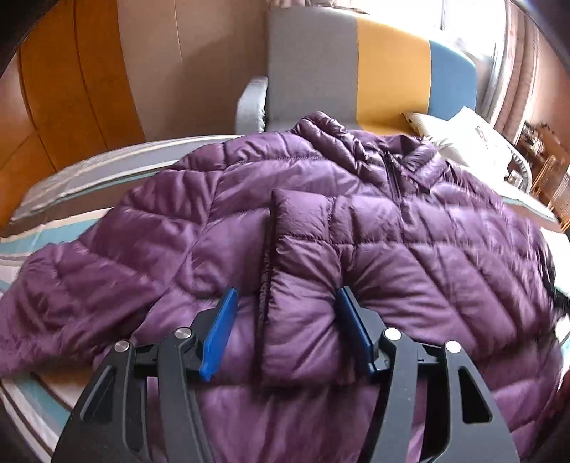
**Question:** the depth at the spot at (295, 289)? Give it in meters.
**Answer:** It's 0.112 m away.

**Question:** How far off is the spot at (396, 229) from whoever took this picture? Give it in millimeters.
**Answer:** It's about 140 mm away.

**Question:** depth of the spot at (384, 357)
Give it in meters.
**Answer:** The camera is 0.064 m from the spot at (384, 357).

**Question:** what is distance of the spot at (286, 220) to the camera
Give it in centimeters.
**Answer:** Roughly 12.9 cm.

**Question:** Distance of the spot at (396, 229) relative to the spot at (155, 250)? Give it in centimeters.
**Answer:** My estimate is 16.7 cm.

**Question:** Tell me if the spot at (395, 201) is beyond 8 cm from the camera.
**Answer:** Yes

